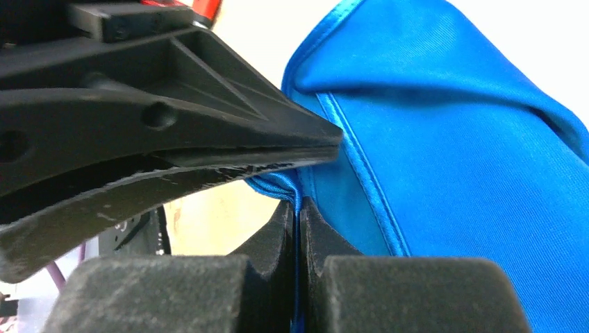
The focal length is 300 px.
(1) Relative to the camera, is the point at (157, 159) nearer than the point at (400, 109)?
a. Yes b. No
Solution: a. Yes
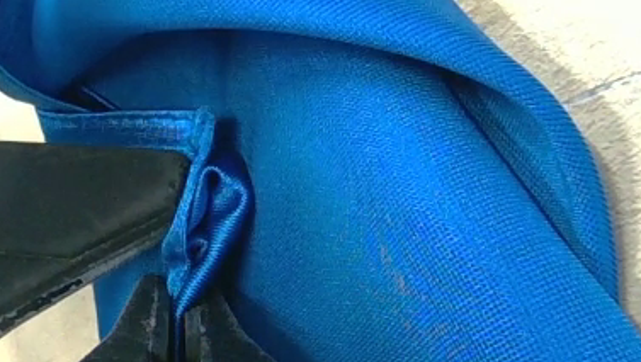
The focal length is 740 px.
(2) Relative to the camera, is the point at (175, 289) nearer than the point at (578, 87)?
a. No b. Yes
Solution: a. No
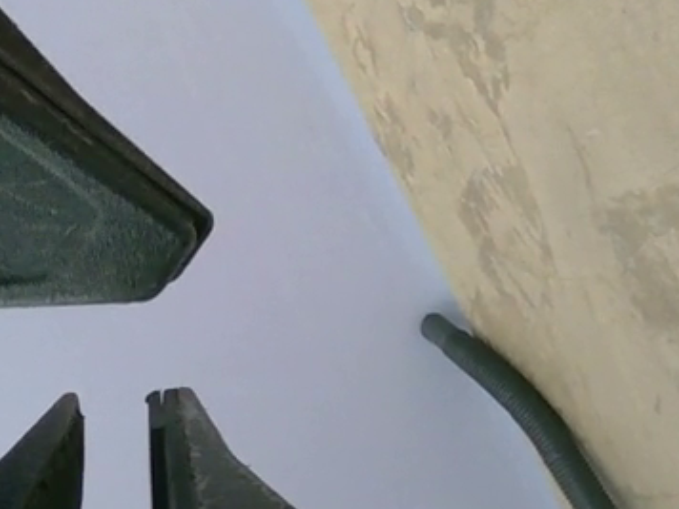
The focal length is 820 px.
(3) Relative to the camera, is the point at (304, 136) nearer than the point at (536, 363)?
a. No b. Yes
Solution: a. No
